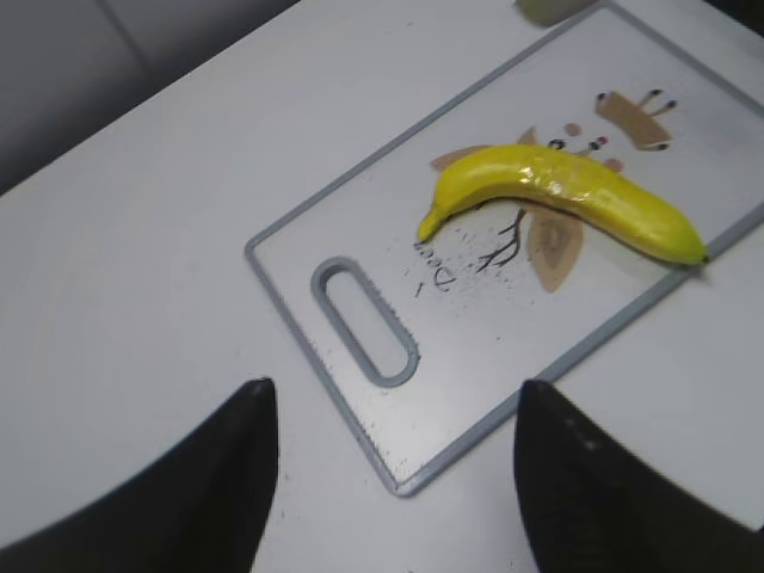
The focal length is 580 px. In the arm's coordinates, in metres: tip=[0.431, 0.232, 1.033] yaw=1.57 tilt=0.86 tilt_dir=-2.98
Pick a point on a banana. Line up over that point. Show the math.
Banana: at (571, 184)
Going straight down, the gripper lands at: (468, 528)
Offset right in the picture ≈ 0.082 m
Offset up in the picture ≈ 0.206 m
Picture right, in the arm's axes = (cos(yaw), sin(yaw)) = (cos(1.57), sin(1.57)) = (0.001, 1.000)
Picture up, in the arm's axes = (-sin(yaw), cos(yaw)) = (-1.000, 0.001)
Move = offset right * picture right + offset up * picture up = 0.082 * (0.001, 1.000) + 0.206 * (-1.000, 0.001) = (-0.206, 0.082) m
Goal = tip + move = (0.431, 0.232) + (-0.206, 0.082) = (0.225, 0.314) m
Length of the move = sqrt((-0.206)^2 + 0.082^2) = 0.222 m
Lined up before the move (within 0.02 m)? 0.222 >= 0.02, so no
